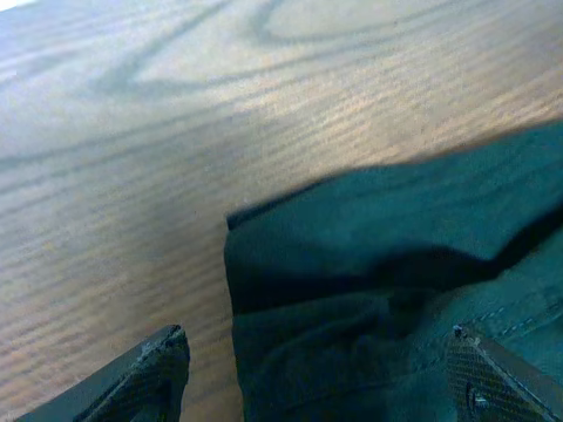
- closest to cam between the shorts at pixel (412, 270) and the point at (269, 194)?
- The shorts at pixel (412, 270).
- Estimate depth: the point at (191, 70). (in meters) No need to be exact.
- 0.24 m.
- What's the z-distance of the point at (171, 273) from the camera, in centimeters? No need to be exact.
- 18 cm.
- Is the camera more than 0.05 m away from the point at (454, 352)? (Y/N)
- Y.
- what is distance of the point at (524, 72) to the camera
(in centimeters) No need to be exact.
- 23 cm.
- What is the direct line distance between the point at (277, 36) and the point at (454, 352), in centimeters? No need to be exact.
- 22 cm.
